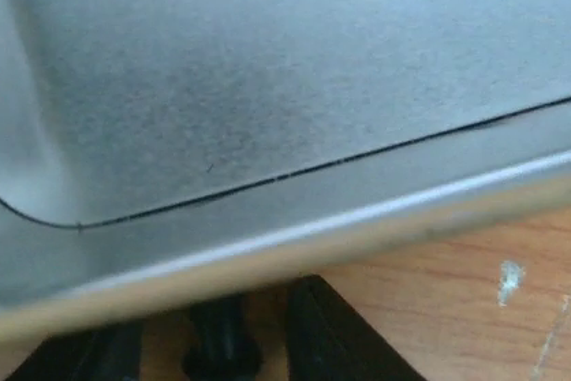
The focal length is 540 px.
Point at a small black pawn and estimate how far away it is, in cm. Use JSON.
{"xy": [221, 366], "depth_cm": 9.2}
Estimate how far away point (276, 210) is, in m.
0.092
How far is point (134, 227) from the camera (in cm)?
9.4
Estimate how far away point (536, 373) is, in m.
0.097
